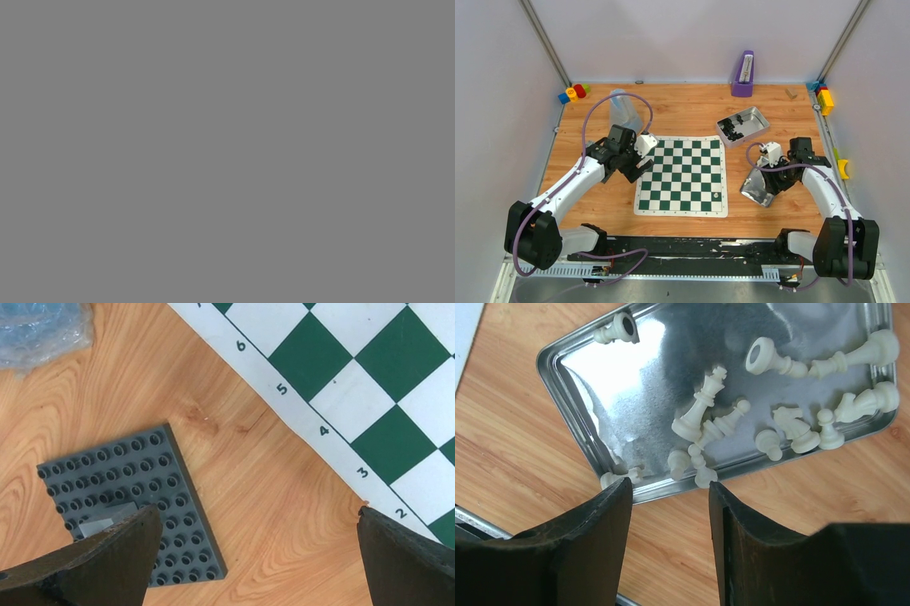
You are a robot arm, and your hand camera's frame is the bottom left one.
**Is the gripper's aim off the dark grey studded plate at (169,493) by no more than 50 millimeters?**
No.

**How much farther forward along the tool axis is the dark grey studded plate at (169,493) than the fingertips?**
Estimated 68 millimeters.

